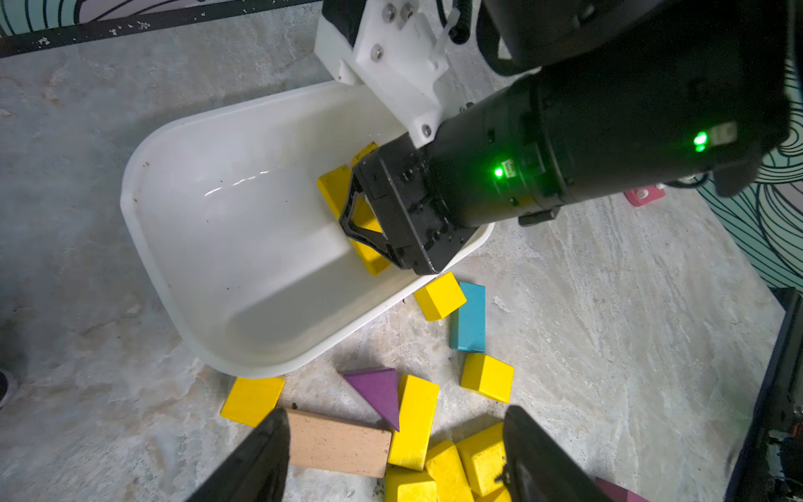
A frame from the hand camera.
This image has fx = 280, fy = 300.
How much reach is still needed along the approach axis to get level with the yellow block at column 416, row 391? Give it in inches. Looks like 3.8 inches.
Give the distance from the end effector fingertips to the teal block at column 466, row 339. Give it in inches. Around 6.8 inches, I'd say.
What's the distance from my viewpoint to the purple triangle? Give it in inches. 8.1 inches or so.
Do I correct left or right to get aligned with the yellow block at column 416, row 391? My answer: right.
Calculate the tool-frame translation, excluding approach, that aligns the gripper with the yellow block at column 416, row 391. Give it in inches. You'd move 0.6 inches to the right and 4.2 inches down.
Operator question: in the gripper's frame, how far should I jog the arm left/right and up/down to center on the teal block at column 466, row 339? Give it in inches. In the end effector's frame, pointing the fingers straight at the teal block at column 466, row 339 calls for a shift of 2.5 inches to the right and 3.6 inches down.
